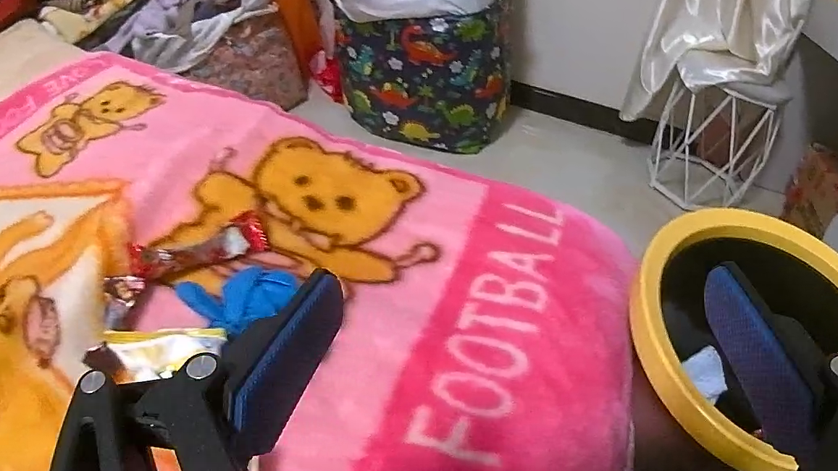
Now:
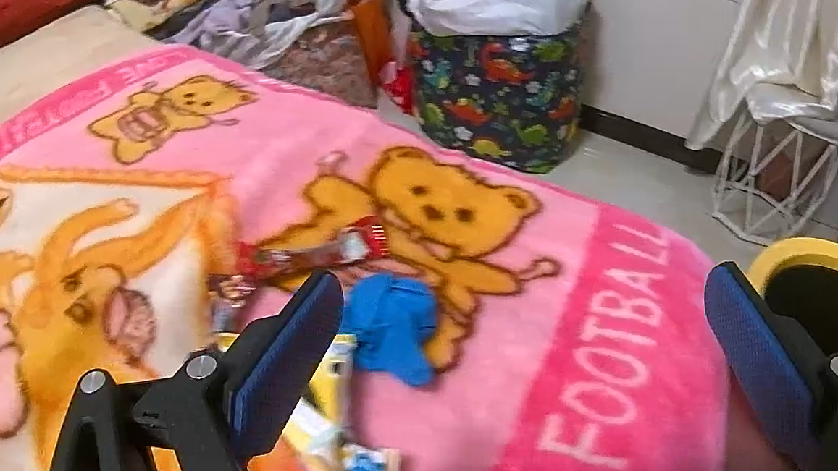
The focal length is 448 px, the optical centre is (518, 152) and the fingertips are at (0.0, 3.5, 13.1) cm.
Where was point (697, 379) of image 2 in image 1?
[587, 367]
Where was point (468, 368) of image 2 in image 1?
[338, 359]
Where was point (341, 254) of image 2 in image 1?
[224, 249]
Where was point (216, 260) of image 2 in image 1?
[112, 262]
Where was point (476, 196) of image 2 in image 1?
[359, 183]
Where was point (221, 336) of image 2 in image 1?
[109, 334]
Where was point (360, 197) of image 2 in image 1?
[244, 192]
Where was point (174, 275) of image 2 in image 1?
[76, 280]
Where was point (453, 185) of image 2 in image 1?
[337, 173]
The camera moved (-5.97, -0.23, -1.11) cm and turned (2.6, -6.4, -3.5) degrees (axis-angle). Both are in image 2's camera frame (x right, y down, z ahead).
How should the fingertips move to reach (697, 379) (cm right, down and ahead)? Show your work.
In image 1: (587, 367)
Lens distortion: too large to triangulate
Depth ~ 26.4 cm
Right of the camera ~ 12.4 cm
Down from the camera ~ 15.8 cm
From the fingertips = (right, down, depth) - fingertips = (12.4, 15.8, 26.4) - (0.0, 3.5, 13.1) = (12.4, 12.3, 13.3) cm
Is that point where the fingertips would close? no
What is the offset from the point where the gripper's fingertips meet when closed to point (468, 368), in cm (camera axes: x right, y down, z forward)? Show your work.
In image 1: (338, 359)
Lens distortion: too large to triangulate
Depth ~ 24.5 cm
Right of the camera ~ -3.0 cm
Down from the camera ~ 13.0 cm
From the fingertips = (right, down, depth) - fingertips = (-3.0, 13.0, 24.5) - (0.0, 3.5, 13.1) = (-3.0, 9.5, 11.4) cm
Is that point where the fingertips would close? no
